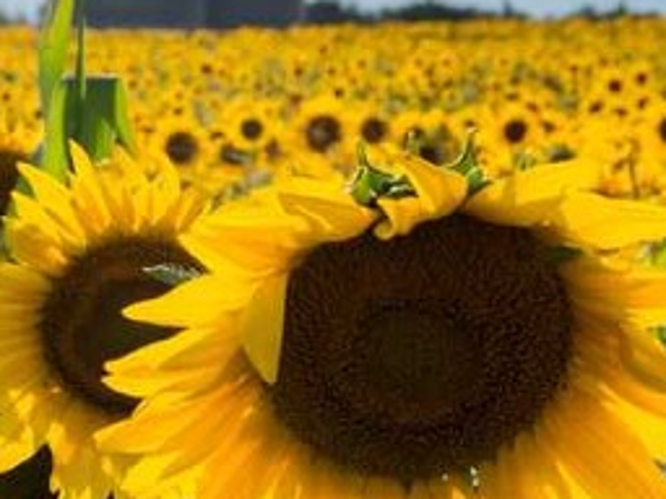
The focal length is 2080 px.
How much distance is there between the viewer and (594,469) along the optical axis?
203 centimetres

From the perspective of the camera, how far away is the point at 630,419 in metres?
2.01

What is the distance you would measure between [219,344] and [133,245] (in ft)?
2.47

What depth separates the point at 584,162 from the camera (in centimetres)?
182

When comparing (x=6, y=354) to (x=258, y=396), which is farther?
(x=6, y=354)

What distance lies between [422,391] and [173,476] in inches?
9.8

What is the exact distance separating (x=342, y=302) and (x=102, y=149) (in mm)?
1589

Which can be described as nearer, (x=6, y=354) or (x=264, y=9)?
(x=6, y=354)

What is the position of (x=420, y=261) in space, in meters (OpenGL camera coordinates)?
(0.08, -0.01, -1.88)

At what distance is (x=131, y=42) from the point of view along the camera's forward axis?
30.3 m

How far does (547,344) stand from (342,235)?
0.27m

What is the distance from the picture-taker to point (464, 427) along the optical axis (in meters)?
2.02

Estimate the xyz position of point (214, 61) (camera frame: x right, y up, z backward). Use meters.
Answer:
(-1.33, 2.12, -23.39)

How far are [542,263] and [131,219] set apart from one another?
2.80 feet

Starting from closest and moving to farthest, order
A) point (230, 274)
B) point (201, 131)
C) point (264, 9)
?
1. point (230, 274)
2. point (201, 131)
3. point (264, 9)

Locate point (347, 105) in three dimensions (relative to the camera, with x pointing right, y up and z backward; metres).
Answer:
(0.08, 0.83, -11.97)

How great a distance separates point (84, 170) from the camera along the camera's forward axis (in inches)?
102

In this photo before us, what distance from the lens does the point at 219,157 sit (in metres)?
10.5

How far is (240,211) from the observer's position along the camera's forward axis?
1798 millimetres

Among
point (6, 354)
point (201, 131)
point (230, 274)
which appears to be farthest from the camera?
point (201, 131)

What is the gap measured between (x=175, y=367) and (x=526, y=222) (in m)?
0.35

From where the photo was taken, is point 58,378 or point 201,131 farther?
point 201,131

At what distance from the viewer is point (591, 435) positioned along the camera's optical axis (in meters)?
2.03
